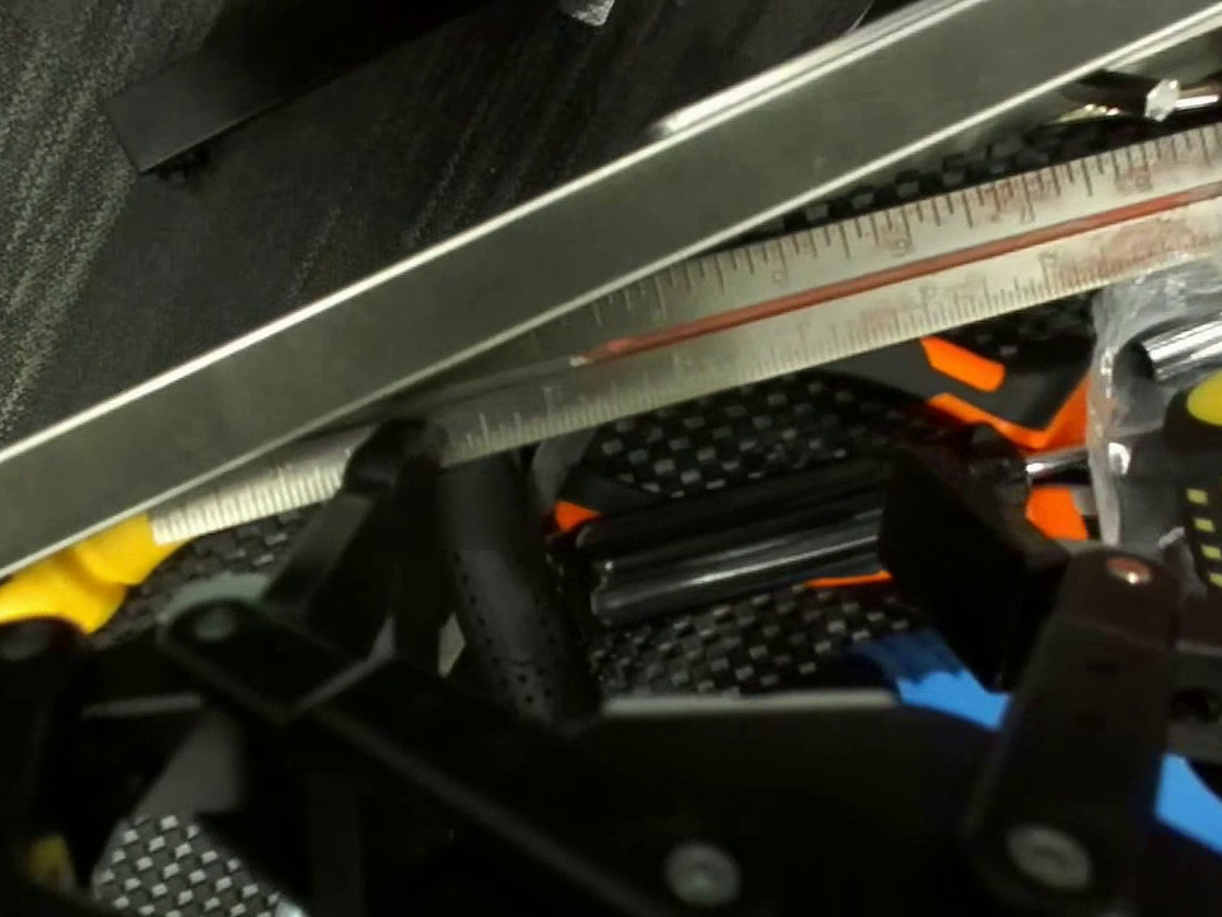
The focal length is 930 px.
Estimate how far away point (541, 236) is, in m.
0.13
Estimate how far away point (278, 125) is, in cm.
89.8
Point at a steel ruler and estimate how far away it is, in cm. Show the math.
Pixel: (820, 294)
Opposite edges: (825, 226), (860, 351)
Size in the image = sqrt((860 - 825)^2 + (351 - 226)^2) = 130 px
True size: about 2.4 cm
Distance = focal length * true size / size in the image = 930 * 2.4 / 130 = 17.2 cm
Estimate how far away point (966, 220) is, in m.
0.18
